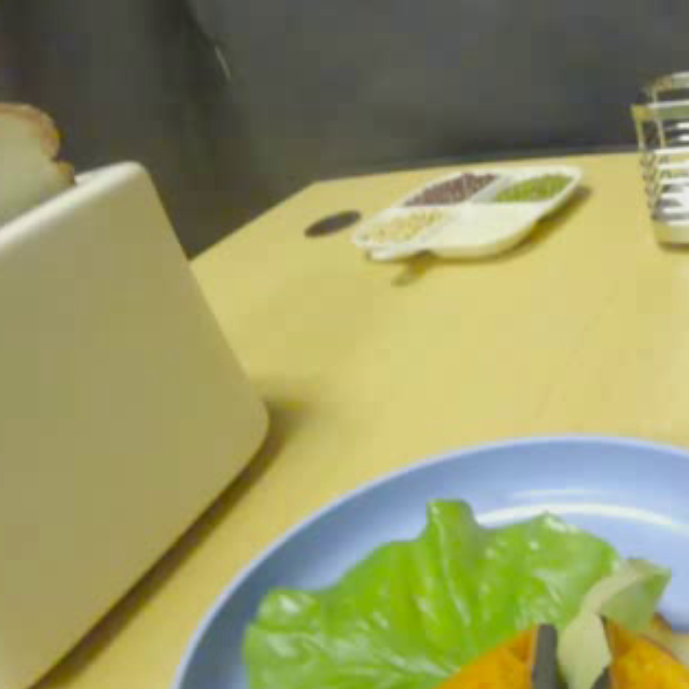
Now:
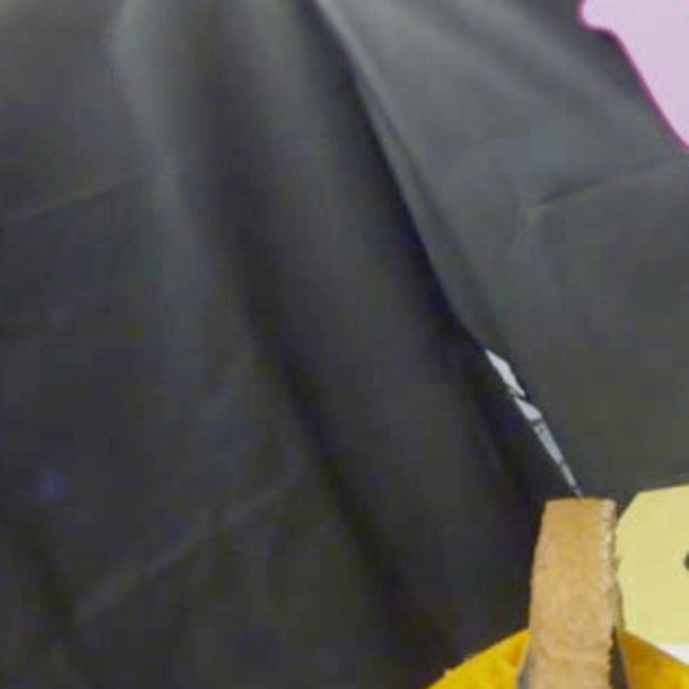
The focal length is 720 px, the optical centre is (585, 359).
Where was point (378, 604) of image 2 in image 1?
hidden
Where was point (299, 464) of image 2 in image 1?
hidden
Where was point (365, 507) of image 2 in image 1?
hidden
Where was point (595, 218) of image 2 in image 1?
out of view
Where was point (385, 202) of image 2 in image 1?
out of view
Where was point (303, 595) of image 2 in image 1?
out of view
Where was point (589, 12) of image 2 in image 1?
out of view
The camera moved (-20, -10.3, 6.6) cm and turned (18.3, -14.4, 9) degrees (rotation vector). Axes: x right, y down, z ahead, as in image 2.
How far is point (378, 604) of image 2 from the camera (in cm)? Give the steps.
Same point in image 1: hidden, so can't triangulate
Depth: about 72.5 cm
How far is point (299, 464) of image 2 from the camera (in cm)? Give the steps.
Same point in image 1: hidden, so can't triangulate
Depth: about 70.2 cm
